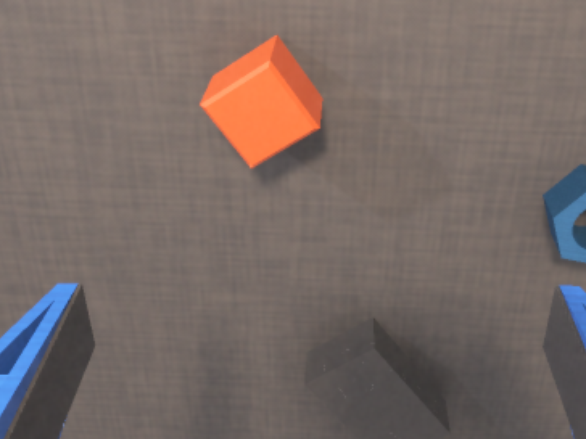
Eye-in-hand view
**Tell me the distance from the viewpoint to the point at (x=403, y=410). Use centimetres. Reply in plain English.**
Approximately 31.2 centimeters.

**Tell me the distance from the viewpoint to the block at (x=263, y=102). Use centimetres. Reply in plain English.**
Approximately 23.0 centimeters.

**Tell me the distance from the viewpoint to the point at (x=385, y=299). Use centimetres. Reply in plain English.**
Approximately 30.5 centimeters.

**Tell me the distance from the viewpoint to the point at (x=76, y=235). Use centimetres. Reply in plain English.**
Approximately 29.7 centimeters.

